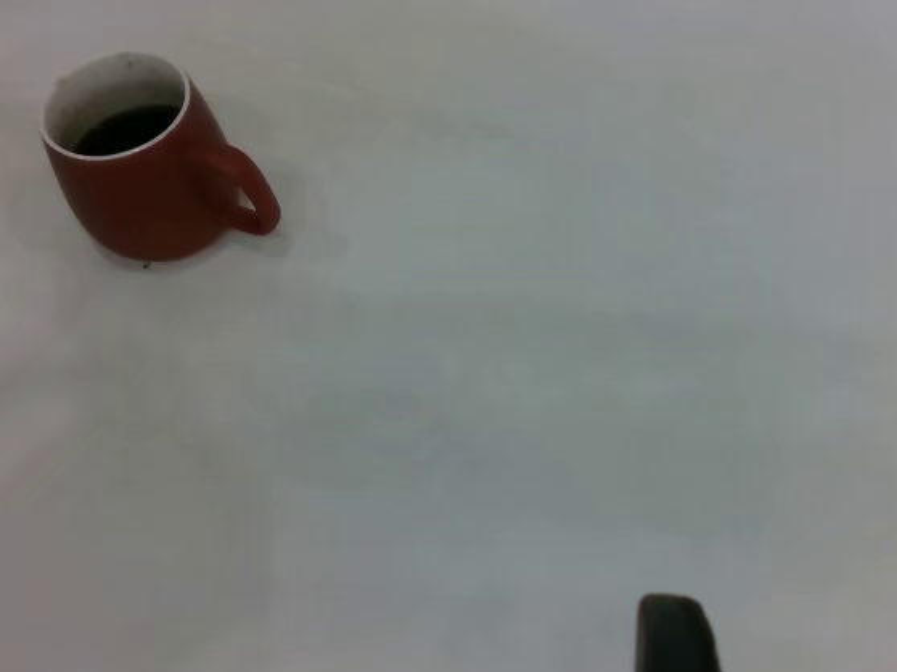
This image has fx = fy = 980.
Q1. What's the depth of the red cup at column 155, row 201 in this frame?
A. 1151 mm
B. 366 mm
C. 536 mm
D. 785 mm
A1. C

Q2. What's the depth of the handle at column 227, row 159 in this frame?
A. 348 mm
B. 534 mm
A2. B

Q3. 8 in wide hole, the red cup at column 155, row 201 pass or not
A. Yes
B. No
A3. A

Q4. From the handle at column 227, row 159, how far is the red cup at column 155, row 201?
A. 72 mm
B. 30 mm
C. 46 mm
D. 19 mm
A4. C

